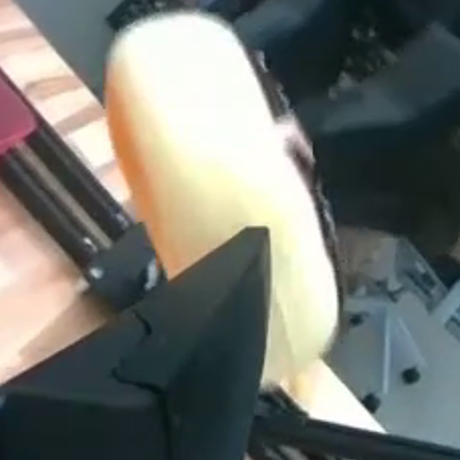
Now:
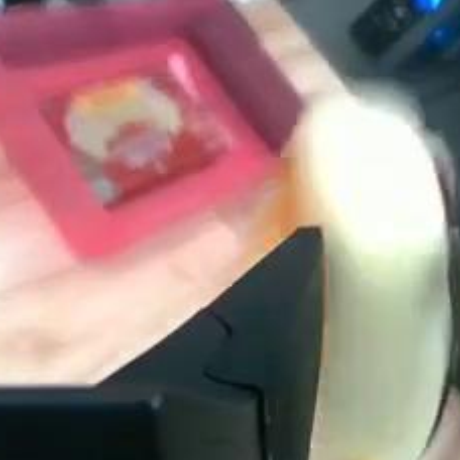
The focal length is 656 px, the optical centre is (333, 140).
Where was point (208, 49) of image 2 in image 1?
out of view
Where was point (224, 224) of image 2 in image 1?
out of view
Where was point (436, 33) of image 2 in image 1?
hidden
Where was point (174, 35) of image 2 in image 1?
out of view
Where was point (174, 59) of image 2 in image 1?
out of view
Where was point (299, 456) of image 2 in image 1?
on the gripper
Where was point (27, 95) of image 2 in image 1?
out of view
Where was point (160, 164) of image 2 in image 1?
out of view
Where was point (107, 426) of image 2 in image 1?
on the gripper
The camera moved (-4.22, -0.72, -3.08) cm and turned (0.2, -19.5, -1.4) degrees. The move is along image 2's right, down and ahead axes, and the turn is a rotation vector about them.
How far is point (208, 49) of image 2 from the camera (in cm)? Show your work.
Match in image 1: out of view, so can't triangulate
Depth ~ 66.2 cm
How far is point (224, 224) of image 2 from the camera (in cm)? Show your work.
Match in image 1: out of view, so can't triangulate
Depth ~ 56.4 cm
